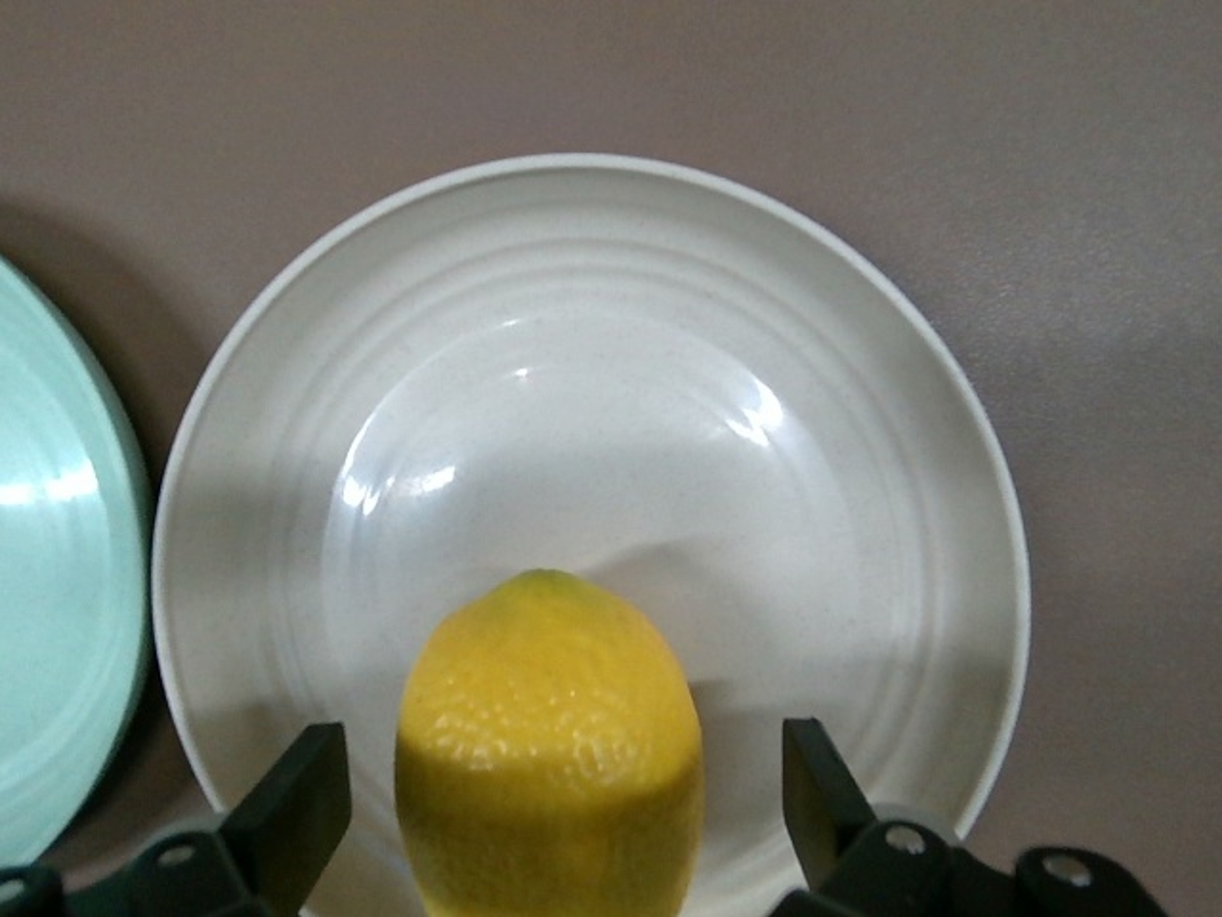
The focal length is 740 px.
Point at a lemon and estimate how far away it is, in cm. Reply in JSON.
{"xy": [548, 763], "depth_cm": 12.2}
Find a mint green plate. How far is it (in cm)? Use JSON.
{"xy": [73, 482], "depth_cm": 19.5}
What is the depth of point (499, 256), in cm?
16.9
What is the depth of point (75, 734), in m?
0.192
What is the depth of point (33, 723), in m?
0.198
